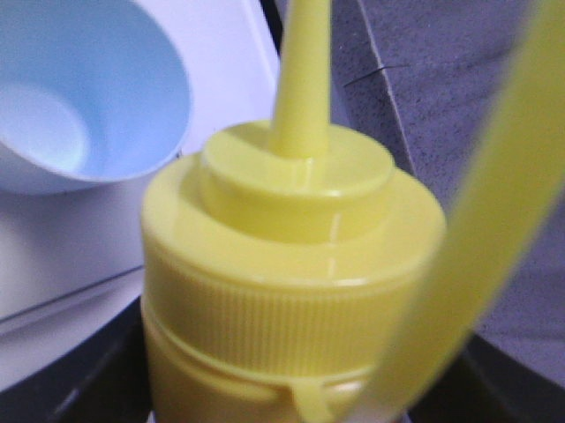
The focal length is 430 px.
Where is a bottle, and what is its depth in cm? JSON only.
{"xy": [291, 241], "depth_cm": 6.9}
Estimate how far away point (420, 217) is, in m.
0.079
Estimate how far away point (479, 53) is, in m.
0.486
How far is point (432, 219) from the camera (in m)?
0.078
